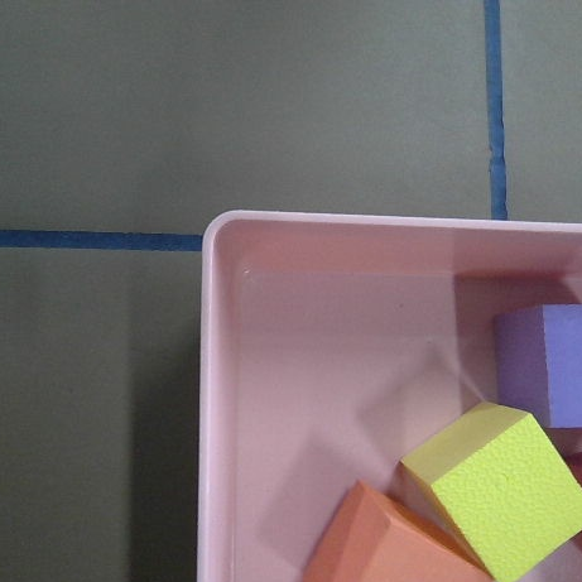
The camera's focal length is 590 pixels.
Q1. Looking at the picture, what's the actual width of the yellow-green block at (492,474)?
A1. 6.2 cm

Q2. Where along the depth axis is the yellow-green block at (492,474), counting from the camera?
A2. 28.3 cm

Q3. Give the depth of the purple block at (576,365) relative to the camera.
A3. 29.4 cm

